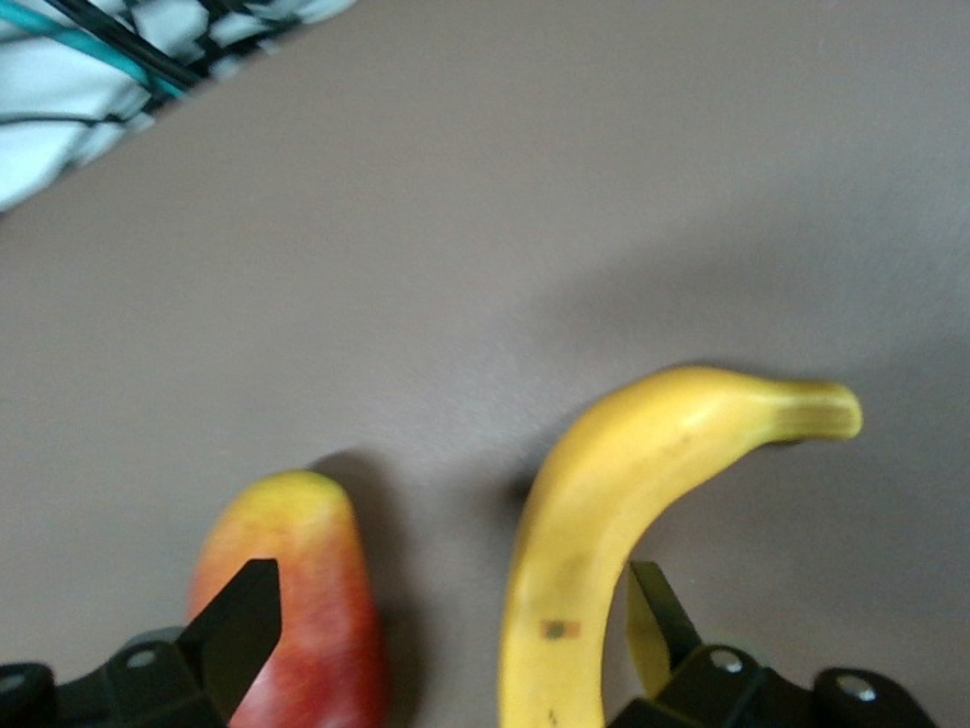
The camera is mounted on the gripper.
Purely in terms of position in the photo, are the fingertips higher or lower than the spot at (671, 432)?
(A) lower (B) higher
(A)

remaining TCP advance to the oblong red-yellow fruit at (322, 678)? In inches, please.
0.5 inches

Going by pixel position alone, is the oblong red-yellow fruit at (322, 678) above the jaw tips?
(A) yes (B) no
(B)

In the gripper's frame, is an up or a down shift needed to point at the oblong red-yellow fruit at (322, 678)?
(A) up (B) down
(B)

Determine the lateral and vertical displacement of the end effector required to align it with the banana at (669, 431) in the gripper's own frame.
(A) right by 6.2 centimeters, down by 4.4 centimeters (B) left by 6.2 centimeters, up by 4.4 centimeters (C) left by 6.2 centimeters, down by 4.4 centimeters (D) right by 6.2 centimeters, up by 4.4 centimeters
(D)

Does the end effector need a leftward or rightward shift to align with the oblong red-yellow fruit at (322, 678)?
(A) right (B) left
(B)

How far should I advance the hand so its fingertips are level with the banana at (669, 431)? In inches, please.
0.4 inches

